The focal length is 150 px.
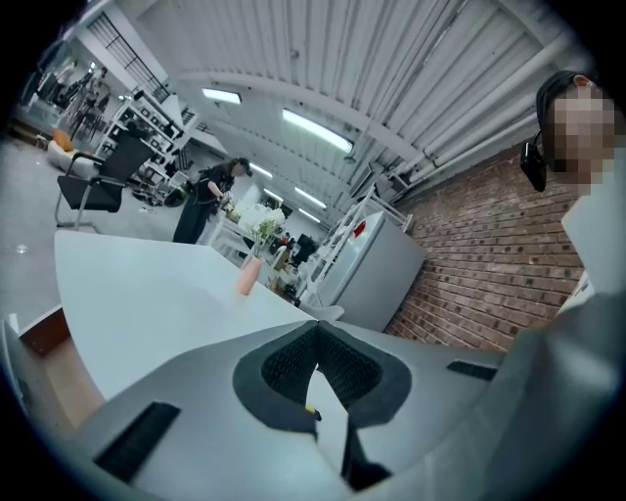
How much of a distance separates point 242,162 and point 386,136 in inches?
75.13

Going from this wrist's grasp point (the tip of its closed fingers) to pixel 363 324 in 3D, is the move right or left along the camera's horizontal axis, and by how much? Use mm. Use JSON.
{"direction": "right", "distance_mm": 357}

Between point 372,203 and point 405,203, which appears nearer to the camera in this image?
point 372,203

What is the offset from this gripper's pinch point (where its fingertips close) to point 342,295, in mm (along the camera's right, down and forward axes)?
(185, 289, 925)

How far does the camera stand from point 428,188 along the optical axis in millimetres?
1670

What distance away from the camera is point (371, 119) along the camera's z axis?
5.066ft

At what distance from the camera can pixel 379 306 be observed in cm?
105.5

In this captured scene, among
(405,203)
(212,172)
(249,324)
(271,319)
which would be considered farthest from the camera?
(405,203)

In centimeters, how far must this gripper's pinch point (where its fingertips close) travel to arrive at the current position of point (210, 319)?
30.5

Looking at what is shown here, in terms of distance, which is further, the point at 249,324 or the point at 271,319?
the point at 271,319

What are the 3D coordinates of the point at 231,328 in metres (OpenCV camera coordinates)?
(-0.192, 0.183, 0.286)

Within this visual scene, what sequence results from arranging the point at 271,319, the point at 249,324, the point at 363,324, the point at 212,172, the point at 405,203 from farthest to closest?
the point at 405,203, the point at 212,172, the point at 363,324, the point at 271,319, the point at 249,324

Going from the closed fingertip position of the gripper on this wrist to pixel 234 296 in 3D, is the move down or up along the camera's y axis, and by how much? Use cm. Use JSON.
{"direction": "down", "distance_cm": 9.6}

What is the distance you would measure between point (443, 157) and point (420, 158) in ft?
0.894

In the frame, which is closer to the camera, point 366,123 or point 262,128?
point 366,123

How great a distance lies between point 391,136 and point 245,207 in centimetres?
217.9

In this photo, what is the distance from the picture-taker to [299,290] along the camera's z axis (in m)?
2.502

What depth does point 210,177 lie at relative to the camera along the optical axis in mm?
1432

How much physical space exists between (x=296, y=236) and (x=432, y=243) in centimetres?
414.2

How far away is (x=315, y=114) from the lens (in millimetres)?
1991

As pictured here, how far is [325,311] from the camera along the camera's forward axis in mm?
921

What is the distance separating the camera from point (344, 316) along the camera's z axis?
3.400 ft

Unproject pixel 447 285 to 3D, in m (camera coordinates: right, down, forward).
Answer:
(0.916, 0.263, 0.821)

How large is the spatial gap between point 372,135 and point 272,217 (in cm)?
209.0

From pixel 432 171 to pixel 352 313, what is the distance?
1.772 meters

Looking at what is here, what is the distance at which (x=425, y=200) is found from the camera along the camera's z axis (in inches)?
63.78

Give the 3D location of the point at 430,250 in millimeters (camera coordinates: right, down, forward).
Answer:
(1044, 30, 1157)
